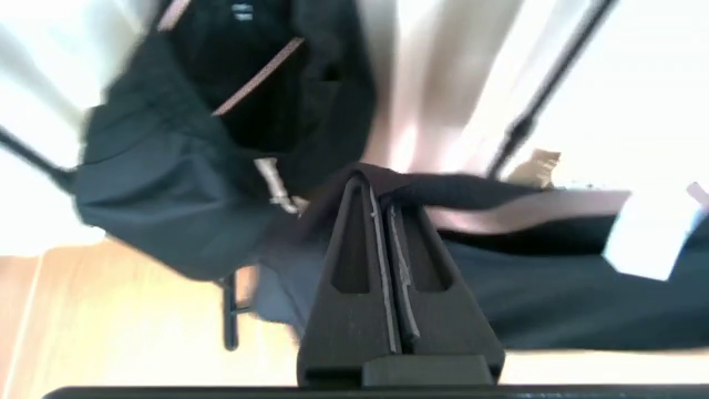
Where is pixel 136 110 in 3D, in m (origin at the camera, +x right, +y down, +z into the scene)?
(-0.188, -0.078, 0.313)

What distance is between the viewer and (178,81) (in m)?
0.308

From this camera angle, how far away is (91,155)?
316 mm

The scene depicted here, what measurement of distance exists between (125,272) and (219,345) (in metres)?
0.501

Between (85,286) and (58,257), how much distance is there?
199mm

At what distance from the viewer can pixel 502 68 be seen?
2.442 feet

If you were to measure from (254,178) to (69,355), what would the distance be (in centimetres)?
130.4

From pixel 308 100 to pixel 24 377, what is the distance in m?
1.492

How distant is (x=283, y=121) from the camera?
1.537 ft

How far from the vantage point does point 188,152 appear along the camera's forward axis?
0.377 metres

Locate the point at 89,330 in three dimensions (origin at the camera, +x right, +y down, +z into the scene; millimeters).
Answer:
(-953, 477, 1293)

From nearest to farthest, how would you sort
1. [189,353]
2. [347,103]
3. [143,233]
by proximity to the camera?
[143,233] → [347,103] → [189,353]

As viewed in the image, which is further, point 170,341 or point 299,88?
point 170,341

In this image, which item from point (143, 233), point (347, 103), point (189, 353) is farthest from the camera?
point (189, 353)

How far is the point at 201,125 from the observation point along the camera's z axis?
0.350m

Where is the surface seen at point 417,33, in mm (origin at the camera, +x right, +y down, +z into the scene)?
(117, -296, 638)

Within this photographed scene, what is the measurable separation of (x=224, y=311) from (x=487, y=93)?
1106mm

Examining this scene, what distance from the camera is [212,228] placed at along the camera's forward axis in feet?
1.620

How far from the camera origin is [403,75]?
73.1 centimetres

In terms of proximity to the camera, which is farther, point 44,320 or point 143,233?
point 44,320

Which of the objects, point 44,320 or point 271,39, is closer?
point 271,39

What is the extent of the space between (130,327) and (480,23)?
1.452 m

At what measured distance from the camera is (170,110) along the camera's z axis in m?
0.326
